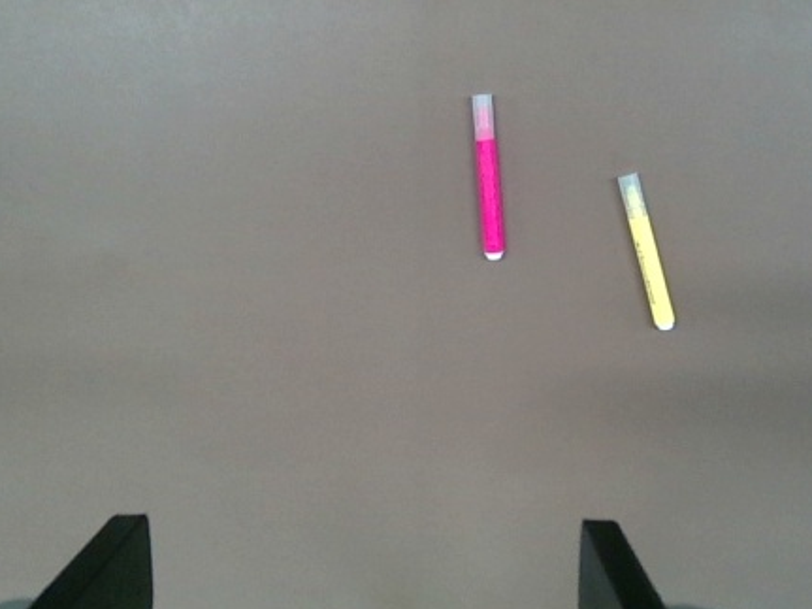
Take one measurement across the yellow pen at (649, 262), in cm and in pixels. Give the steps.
Physical size ≈ 13.2 cm
Opposite edges: (627, 174), (667, 329)
Size in the image = √((667 - 627)² + (329 - 174)²) = 160 px
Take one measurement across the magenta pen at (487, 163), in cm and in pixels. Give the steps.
Physical size ≈ 13.1 cm
Opposite edges: (482, 94), (494, 258)
Size in the image = √((494 - 482)² + (258 - 94)²) = 164 px
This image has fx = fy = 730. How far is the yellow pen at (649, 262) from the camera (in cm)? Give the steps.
Distance = focal length × physical size / size in the image = 730 × 13.2 / 160 = 60.2 cm
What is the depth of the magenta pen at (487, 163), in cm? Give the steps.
Distance = focal length × physical size / size in the image = 730 × 13.1 / 164 = 58.3 cm
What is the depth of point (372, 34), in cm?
57.4
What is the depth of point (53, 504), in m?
0.697
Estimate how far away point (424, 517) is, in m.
0.661
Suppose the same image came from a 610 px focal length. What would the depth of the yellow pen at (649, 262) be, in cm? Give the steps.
Distance = focal length × physical size / size in the image = 610 × 13.2 / 160 = 50.3 cm
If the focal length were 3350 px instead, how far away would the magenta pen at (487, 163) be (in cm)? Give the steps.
Distance = focal length × physical size / size in the image = 3350 × 13.1 / 164 = 267.6 cm
